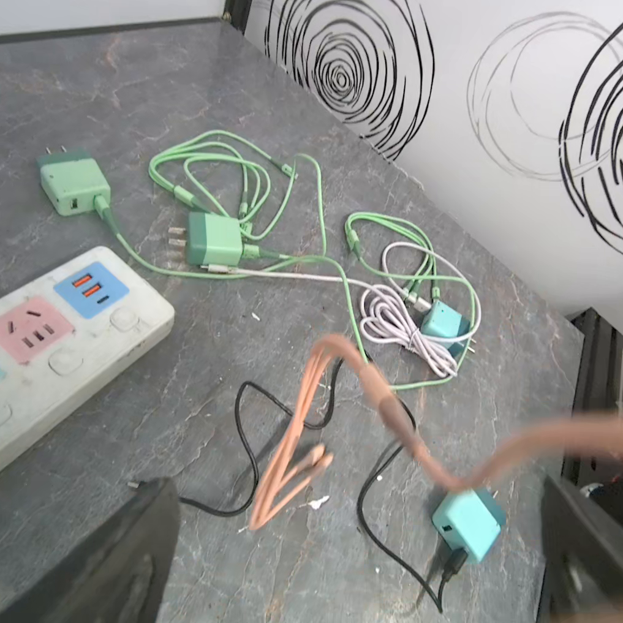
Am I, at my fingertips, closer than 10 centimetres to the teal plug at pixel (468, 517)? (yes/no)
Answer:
No
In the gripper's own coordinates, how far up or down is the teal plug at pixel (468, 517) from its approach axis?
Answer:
22.1 centimetres down
